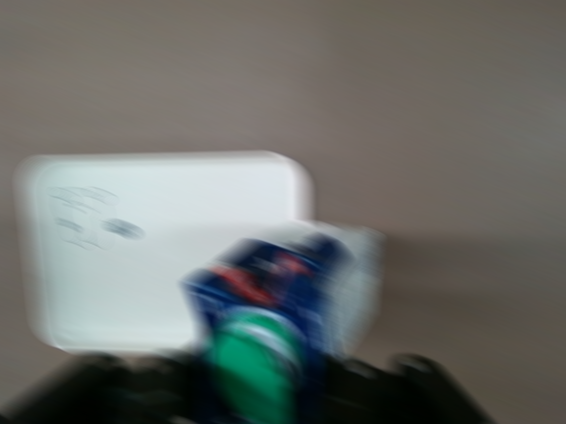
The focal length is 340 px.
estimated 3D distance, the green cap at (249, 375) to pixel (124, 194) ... 326 mm
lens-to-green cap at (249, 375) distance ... 105 mm
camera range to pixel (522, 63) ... 332 mm
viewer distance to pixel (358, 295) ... 218 mm
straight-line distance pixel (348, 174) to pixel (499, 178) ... 152 mm
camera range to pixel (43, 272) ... 392 mm
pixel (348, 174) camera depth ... 357 mm
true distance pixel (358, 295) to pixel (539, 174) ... 261 mm
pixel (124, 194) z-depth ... 376 mm
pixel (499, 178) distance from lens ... 346 mm
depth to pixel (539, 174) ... 342 mm
